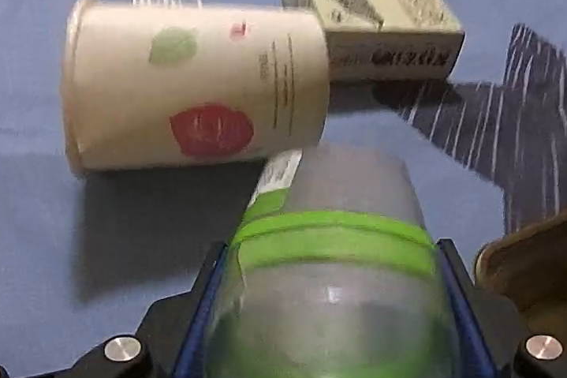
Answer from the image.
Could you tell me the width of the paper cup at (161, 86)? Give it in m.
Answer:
0.051 meters
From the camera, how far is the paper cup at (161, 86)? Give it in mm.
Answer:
138 millimeters
